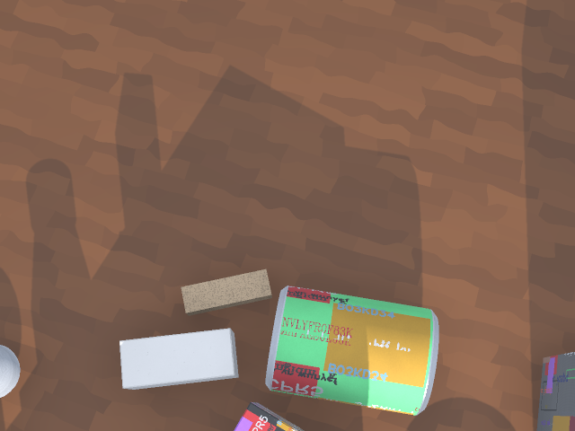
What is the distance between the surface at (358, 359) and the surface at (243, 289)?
About 11.0 cm.

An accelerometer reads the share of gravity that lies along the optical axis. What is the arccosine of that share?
About 13 deg.

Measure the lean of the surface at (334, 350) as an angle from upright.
About 81 deg.

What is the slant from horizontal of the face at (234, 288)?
About 0 deg.

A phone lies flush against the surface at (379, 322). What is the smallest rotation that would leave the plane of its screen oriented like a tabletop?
About 30 deg.

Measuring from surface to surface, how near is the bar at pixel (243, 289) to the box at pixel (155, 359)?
About 1.7 cm.

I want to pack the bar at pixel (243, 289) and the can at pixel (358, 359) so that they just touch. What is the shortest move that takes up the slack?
About 0.8 cm.

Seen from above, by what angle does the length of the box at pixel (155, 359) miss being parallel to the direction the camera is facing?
About 84 deg.

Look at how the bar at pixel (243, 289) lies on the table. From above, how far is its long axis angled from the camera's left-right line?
About 12 deg.

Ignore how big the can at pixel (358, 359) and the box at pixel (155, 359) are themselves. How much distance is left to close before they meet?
About 2.1 cm.

